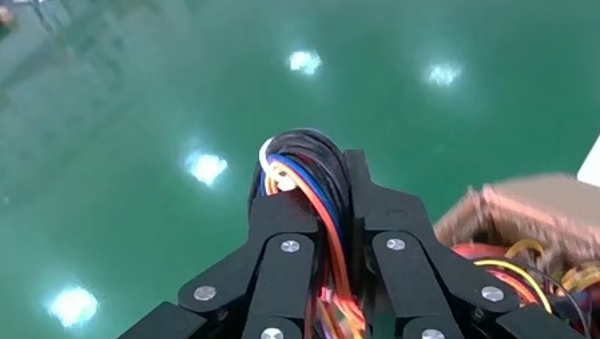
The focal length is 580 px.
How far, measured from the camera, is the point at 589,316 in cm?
40.8

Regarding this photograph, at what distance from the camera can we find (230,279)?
0.114 metres

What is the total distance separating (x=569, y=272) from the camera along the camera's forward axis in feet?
1.468

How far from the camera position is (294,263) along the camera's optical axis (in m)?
0.120

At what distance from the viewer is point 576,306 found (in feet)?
1.319

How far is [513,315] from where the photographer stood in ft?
0.341

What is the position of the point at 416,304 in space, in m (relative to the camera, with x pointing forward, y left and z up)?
(0.105, -0.021, -0.024)

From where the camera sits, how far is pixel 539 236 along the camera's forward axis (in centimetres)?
48.0

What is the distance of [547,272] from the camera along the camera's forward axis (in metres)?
0.451

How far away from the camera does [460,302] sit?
0.109m
